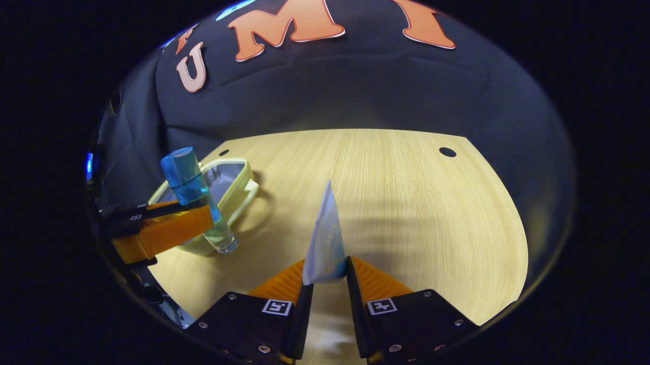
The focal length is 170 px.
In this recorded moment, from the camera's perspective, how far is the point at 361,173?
1.198 feet

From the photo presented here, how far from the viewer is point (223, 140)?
72.1 cm

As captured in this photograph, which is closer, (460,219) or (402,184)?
(460,219)

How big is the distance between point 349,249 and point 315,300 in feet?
0.34

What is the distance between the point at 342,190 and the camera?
33.4cm

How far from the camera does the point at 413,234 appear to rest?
0.23 meters

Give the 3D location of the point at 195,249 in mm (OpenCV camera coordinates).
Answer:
(-244, 140, 213)

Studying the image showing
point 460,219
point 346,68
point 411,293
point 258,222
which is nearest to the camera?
point 411,293

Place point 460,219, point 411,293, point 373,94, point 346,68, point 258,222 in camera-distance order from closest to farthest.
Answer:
point 411,293 → point 460,219 → point 258,222 → point 346,68 → point 373,94

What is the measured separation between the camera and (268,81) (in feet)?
1.42

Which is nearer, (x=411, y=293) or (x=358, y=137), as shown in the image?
(x=411, y=293)

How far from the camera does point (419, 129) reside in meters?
0.47

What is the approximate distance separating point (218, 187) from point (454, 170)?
63.1 centimetres

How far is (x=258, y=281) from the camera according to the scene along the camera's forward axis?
0.661 ft

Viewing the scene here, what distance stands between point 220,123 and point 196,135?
26.3cm

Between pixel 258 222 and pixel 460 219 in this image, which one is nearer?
pixel 460 219

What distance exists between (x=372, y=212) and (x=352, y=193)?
0.06 meters

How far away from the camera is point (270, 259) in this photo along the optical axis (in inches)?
9.22

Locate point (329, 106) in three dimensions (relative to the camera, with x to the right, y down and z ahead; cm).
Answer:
(1.6, -28.5, 48.9)

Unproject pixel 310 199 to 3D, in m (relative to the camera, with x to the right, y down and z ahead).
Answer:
(-0.028, 0.039, 0.329)

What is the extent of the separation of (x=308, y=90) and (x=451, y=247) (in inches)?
22.89

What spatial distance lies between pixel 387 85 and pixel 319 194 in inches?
15.87

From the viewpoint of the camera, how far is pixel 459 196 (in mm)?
256
